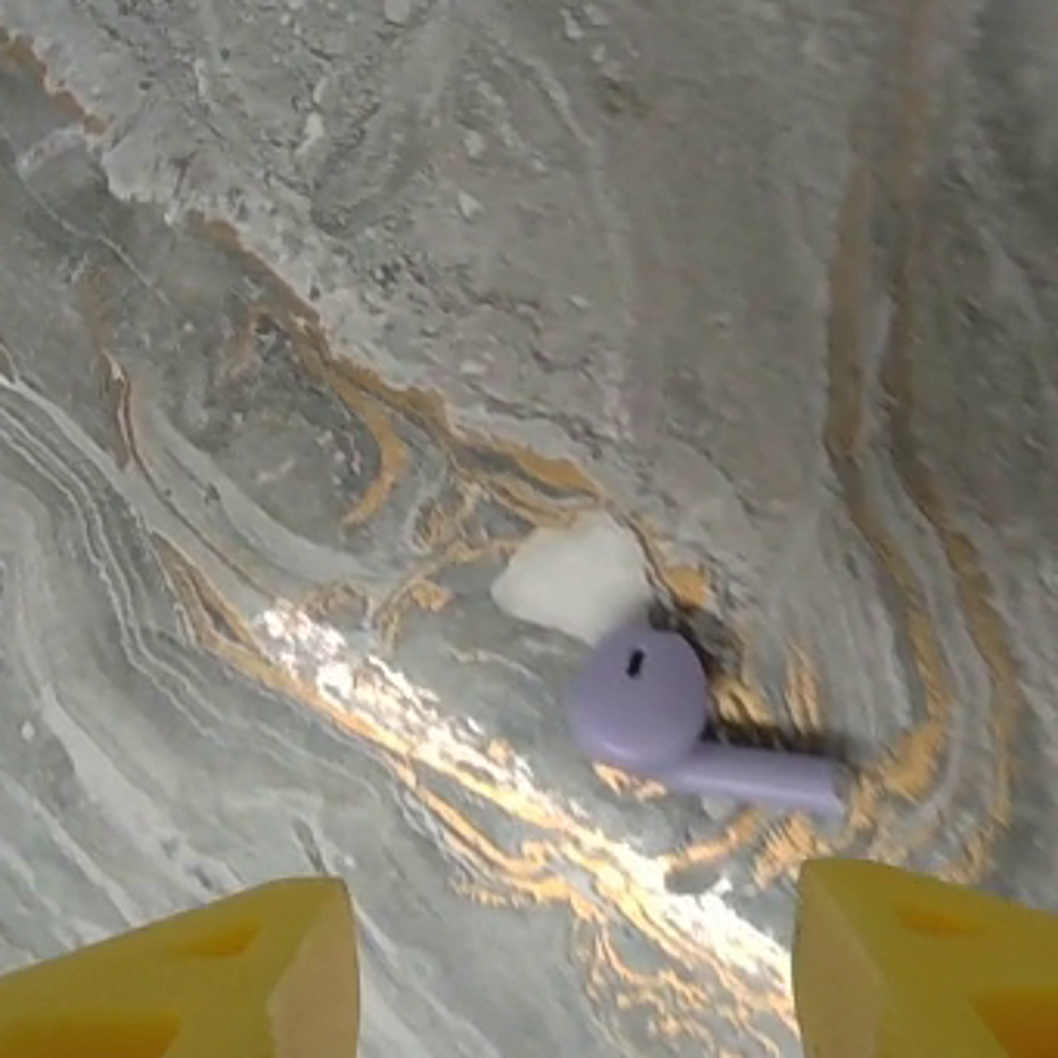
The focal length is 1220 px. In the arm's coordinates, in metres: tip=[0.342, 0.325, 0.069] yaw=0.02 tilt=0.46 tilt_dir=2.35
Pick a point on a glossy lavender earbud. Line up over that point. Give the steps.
Glossy lavender earbud: at (640, 712)
Going straight down, the gripper lands at: (694, 745)
Error right in the image ≈ -0.005 m
Error up in the image ≈ 0.003 m
Image right, in the arm's axes = (cos(yaw), sin(yaw)) = (cos(0.02), sin(0.02)) = (1.000, 0.020)
Image up, in the arm's axes = (-sin(yaw), cos(yaw)) = (-0.020, 1.000)
Move = error right × image right + error up × image up = -0.005 × (1.000, 0.020) + 0.003 × (-0.020, 1.000) = (-0.005, 0.003) m
New position = tip + move = (0.342, 0.325) + (-0.005, 0.003) = (0.337, 0.328) m
Distance to move = √((-0.005)² + 0.003²) = 0.006 m
Lined up already (within 0.02 m)? 0.006 < 0.02, so yes
